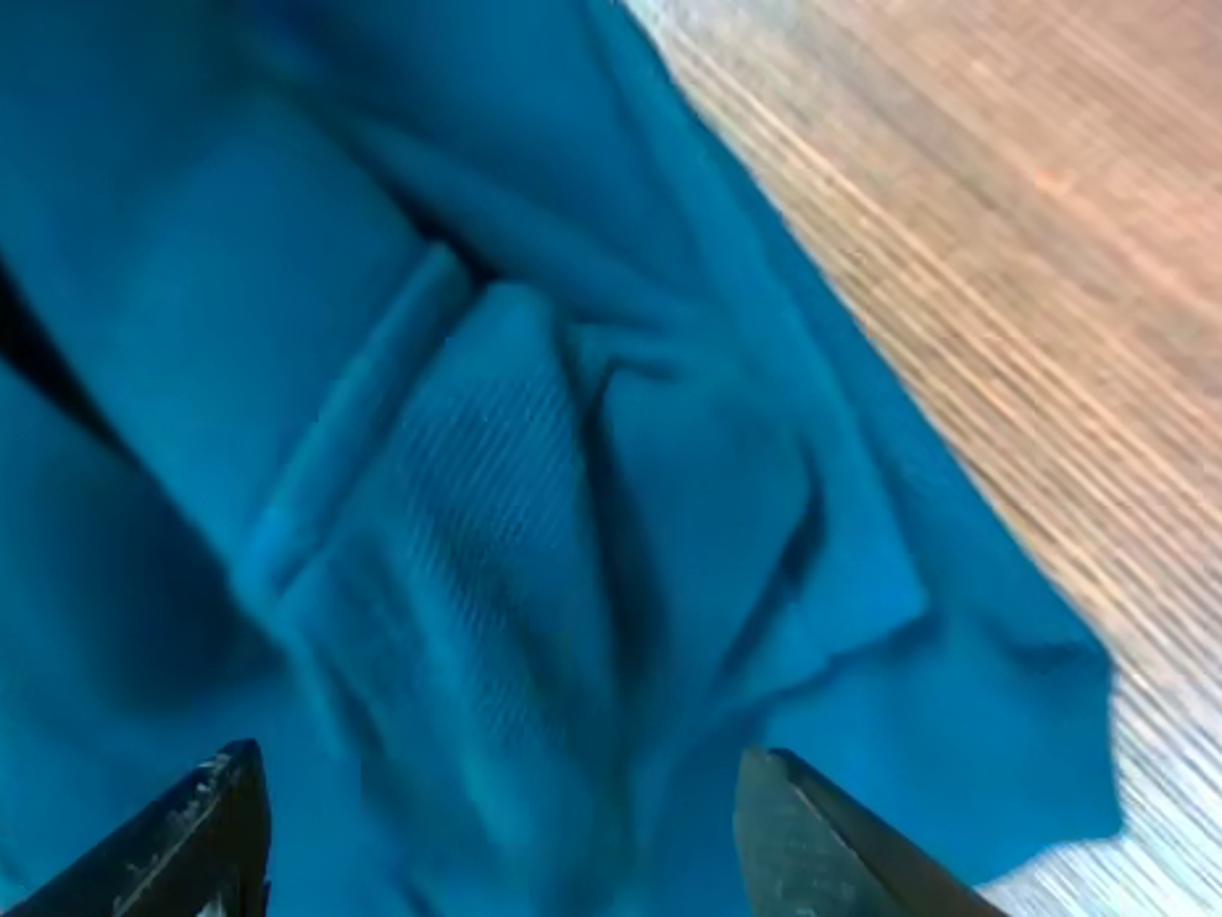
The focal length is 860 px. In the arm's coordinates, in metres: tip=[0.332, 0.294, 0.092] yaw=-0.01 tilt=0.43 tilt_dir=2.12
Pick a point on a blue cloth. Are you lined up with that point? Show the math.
Blue cloth: at (380, 436)
Spot straight below the gripper: (620, 613)
Offset right in the image ≈ -0.042 m
Offset up in the image ≈ 0.037 m
Image right, in the arm's axes = (cos(yaw), sin(yaw)) = (cos(-0.01), sin(-0.01)) = (1.000, -0.010)
Image up, in the arm's axes = (-sin(yaw), cos(yaw)) = (0.010, 1.000)
Move = offset right · image right + offset up · image up = -0.042 · (1.000, -0.010) + 0.037 · (0.010, 1.000) = (-0.042, 0.037) m
Goal = tip + move = (0.332, 0.294) + (-0.042, 0.037) = (0.290, 0.331) m
Distance to move = √((-0.042)² + 0.037²) = 0.056 m
Lined up (within 0.02 m)? 0.056 ≥ 0.02, so no
